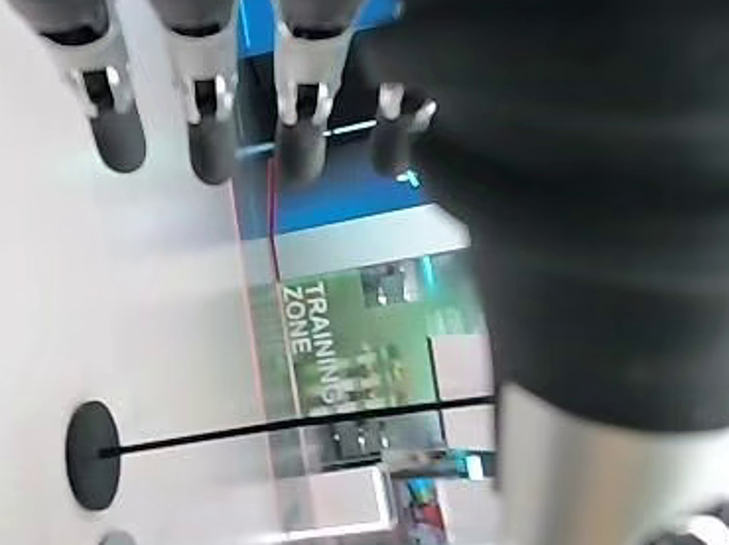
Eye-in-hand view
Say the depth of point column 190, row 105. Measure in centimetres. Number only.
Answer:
19.6
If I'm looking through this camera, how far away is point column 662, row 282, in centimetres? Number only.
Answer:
8.1
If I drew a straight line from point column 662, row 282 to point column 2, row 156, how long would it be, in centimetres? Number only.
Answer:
137.9
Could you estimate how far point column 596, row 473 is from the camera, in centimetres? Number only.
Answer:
9.9
